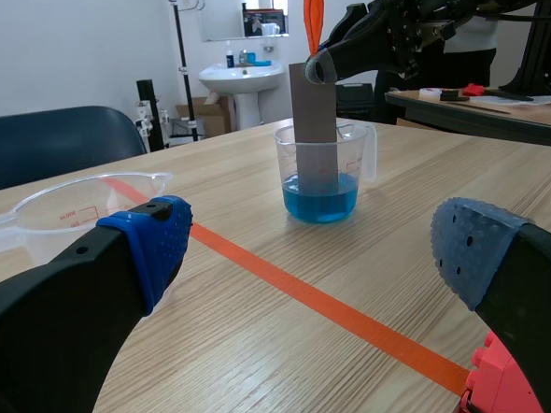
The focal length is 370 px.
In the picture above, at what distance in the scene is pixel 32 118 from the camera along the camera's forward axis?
674mm

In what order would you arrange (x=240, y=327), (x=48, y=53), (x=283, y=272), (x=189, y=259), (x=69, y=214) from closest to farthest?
(x=240, y=327), (x=69, y=214), (x=283, y=272), (x=189, y=259), (x=48, y=53)

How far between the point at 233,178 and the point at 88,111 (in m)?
0.387

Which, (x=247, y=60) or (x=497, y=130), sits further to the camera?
(x=247, y=60)

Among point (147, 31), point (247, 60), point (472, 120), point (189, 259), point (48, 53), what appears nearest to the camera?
point (189, 259)

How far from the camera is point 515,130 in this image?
69.9 centimetres

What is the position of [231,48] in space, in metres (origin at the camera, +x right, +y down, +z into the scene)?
(-0.312, -1.116, 2.618)

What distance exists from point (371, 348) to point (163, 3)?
8.239 ft

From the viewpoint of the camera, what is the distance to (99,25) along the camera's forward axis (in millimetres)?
2043

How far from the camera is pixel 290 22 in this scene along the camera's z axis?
2745 mm

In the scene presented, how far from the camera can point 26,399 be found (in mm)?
61

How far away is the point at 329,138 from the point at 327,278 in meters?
0.144

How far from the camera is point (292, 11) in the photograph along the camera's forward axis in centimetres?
272.7

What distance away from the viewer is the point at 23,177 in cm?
65.2

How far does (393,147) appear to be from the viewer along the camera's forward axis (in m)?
0.623

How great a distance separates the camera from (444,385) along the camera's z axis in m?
0.191

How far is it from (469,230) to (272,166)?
18.44 inches

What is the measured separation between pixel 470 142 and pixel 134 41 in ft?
6.956

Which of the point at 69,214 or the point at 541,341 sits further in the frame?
the point at 69,214

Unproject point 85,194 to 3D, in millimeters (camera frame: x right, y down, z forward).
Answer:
(-139, -8, 268)

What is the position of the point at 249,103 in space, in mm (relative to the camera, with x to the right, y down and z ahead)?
(-181, -730, 2626)

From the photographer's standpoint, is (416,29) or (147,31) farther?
(147,31)

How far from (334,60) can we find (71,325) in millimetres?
303
